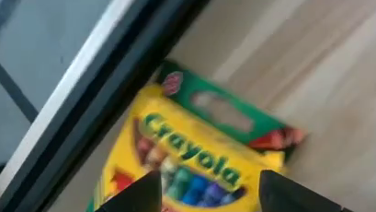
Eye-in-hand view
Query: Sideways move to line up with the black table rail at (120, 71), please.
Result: 39 mm left
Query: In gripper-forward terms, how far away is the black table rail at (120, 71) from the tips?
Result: 33 mm
